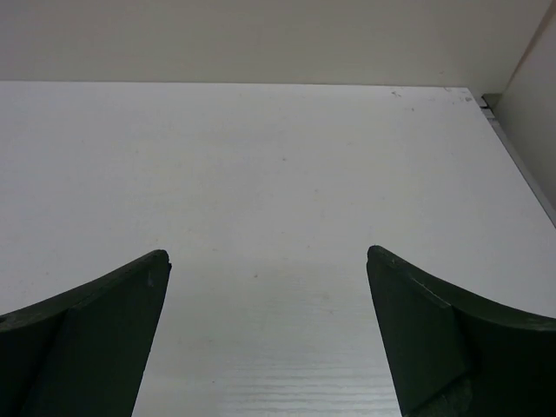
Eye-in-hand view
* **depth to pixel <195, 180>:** 36.9 cm
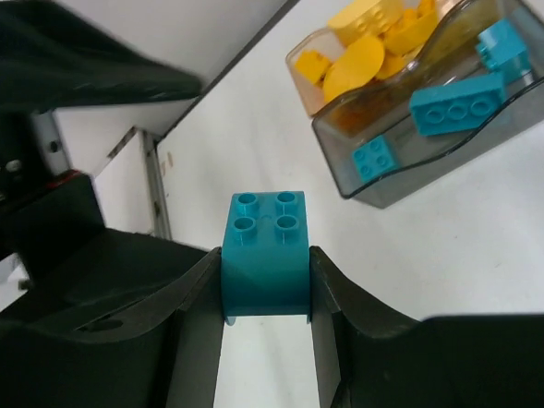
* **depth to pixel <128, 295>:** 17.3 cm
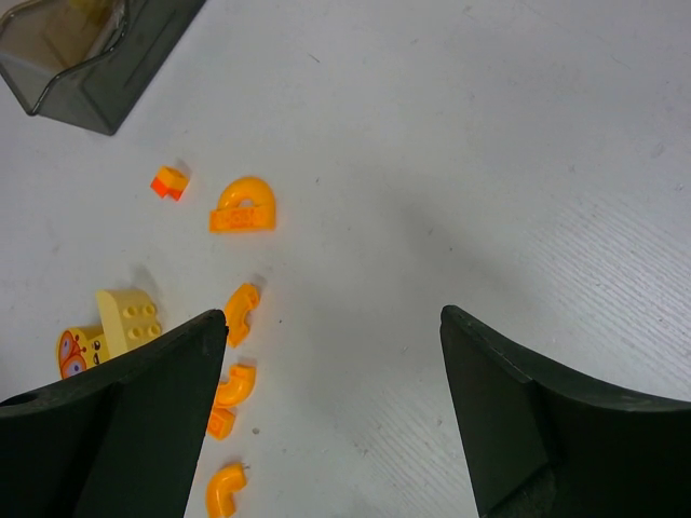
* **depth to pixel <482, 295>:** 23.4 cm
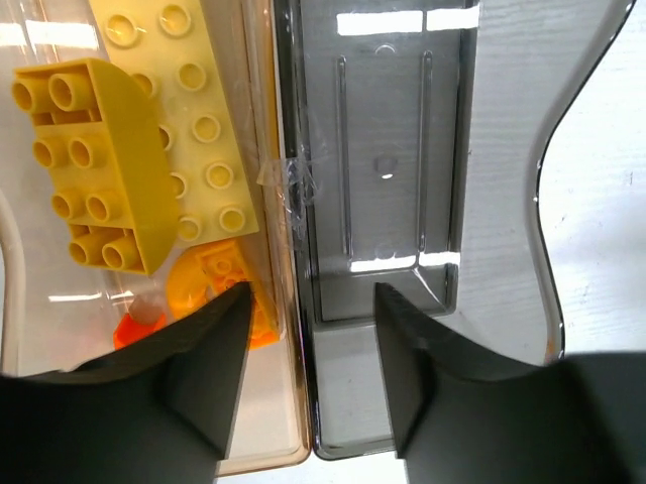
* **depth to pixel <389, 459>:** 22.2 cm
